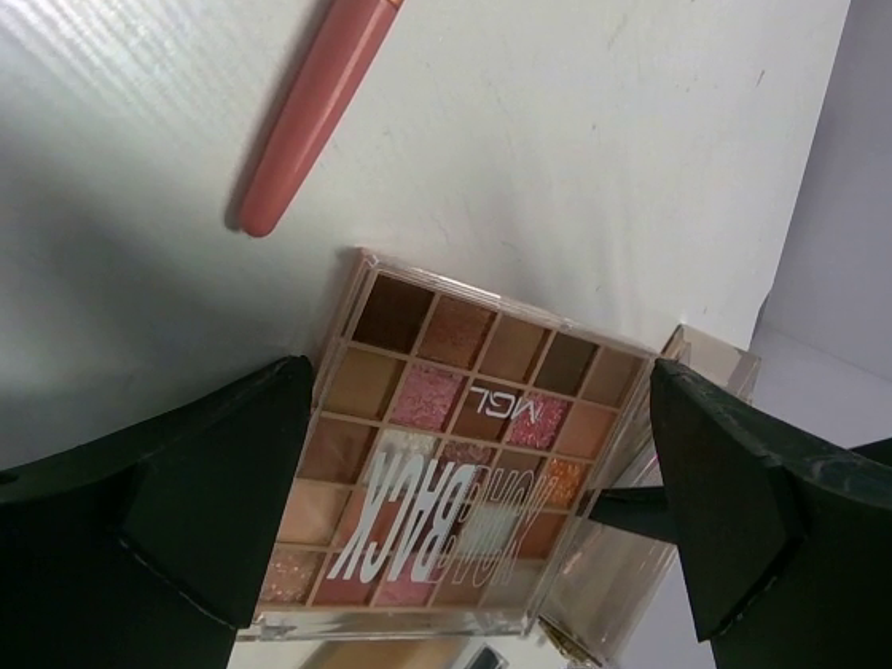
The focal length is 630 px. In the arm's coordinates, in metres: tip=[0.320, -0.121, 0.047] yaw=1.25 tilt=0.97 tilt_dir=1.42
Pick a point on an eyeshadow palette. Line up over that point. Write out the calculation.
Eyeshadow palette: pixel (472, 411)
Spot straight below the gripper: (424, 341)
Gap right in the image ≈ 0.004 m
Gap up in the image ≈ -0.026 m
Image right, in the arm's axes = (cos(yaw), sin(yaw)) = (cos(1.25), sin(1.25)) = (0.315, 0.949)
Image up, in the arm's axes = (-sin(yaw), cos(yaw)) = (-0.949, 0.315)
Move = gap right · image right + gap up · image up = 0.004 · (0.315, 0.949) + (-0.026) · (-0.949, 0.315) = (0.026, -0.004) m
Goal = tip + move = (0.320, -0.121) + (0.026, -0.004) = (0.346, -0.125) m
Length of the move = √(0.026² + (-0.004)²) = 0.026 m
Lined up already (within 0.02 m)? 0.026 ≥ 0.02, so no
